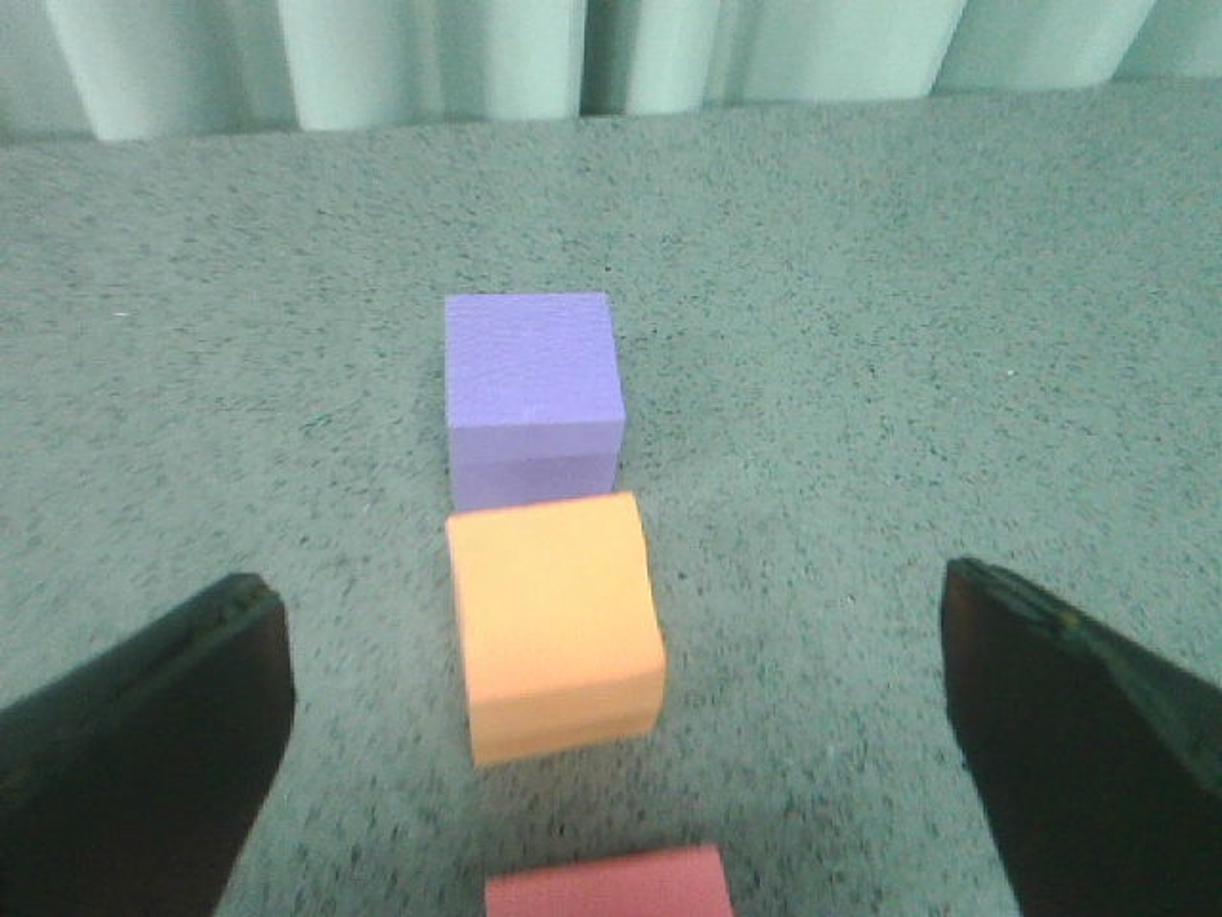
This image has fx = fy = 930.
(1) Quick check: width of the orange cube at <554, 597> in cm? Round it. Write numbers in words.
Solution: six centimetres
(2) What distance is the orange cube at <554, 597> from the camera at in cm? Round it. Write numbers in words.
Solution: twenty-seven centimetres
